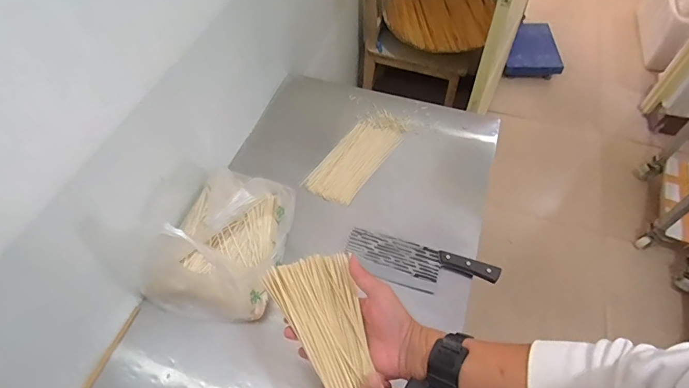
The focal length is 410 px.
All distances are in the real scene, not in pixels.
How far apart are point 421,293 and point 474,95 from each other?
80.9 cm

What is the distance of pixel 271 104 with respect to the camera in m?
1.14

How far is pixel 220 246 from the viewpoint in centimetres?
79.7

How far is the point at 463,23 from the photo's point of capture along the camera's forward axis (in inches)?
64.79

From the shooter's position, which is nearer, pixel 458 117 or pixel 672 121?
pixel 458 117

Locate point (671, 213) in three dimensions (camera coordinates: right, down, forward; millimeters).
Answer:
(1237, 72, 1562)

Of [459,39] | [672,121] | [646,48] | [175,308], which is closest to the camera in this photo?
[175,308]

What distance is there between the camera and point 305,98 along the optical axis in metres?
1.21

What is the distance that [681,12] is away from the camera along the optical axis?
2.13m

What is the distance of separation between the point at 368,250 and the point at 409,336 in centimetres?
37.3

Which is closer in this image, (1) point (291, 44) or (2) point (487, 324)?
(1) point (291, 44)

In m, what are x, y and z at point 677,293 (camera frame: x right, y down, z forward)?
(1.277, 0.381, 1.581)

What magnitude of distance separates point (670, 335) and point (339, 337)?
1670 millimetres

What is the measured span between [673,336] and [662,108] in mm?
1032

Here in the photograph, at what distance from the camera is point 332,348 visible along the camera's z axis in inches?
19.87

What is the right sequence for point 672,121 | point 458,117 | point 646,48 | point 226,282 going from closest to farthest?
point 226,282 < point 458,117 < point 672,121 < point 646,48

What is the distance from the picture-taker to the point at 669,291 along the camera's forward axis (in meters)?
1.60

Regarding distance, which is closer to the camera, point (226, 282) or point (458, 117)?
point (226, 282)

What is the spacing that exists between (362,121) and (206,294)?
22.86 inches

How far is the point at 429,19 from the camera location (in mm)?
1649

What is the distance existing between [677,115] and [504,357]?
2101 millimetres

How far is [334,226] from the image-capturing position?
99.2cm

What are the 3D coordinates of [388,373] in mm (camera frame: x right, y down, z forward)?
(51, 209, 486)
